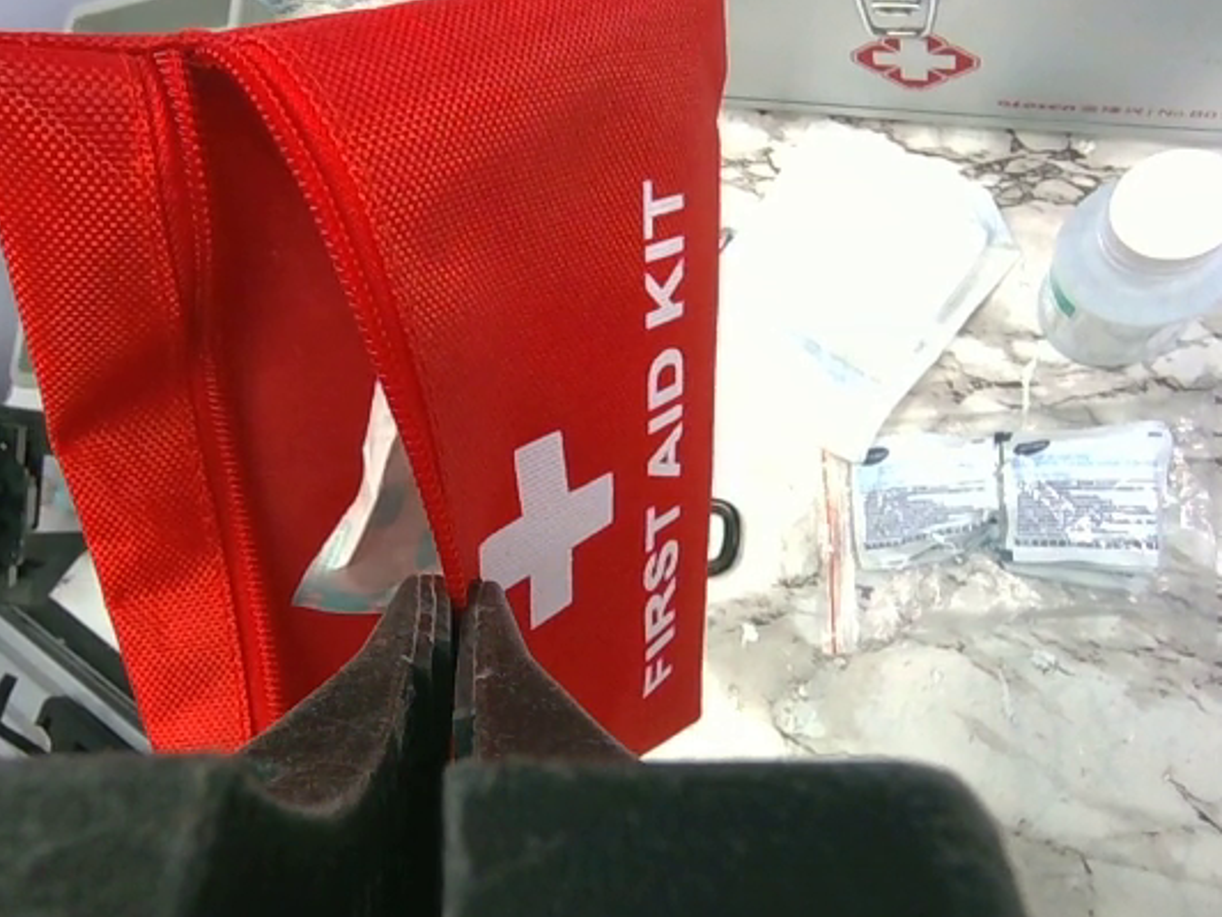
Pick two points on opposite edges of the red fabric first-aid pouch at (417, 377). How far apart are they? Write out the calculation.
Physical size ≈ 12.2 cm
Edge pixels: (46, 421), (715, 342)
Size in the image = √((715 − 46)² + (421 − 342)²) = 674 px
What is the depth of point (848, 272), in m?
0.356
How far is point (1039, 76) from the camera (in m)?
0.298
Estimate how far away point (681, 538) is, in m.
0.194
